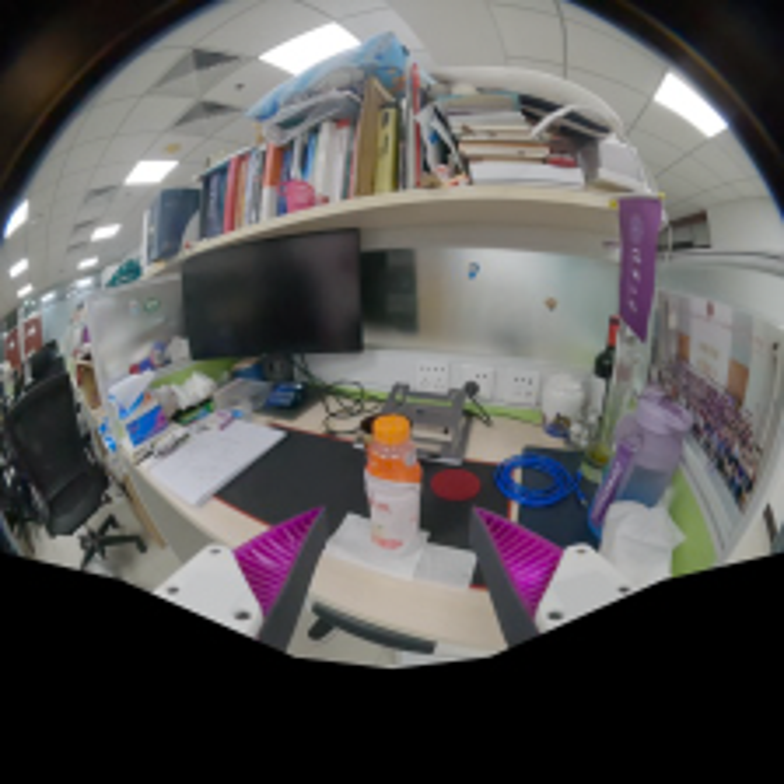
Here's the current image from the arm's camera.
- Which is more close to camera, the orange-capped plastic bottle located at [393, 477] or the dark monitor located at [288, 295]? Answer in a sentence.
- Measured from the camera, the closer of the orange-capped plastic bottle located at [393, 477] and the dark monitor located at [288, 295] is the orange-capped plastic bottle.
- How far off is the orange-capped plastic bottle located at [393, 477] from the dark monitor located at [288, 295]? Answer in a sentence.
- The Euclidean distance from the dark monitor located at [288, 295] to the orange-capped plastic bottle located at [393, 477] measures 23.6in.
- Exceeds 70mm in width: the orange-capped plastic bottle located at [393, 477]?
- no
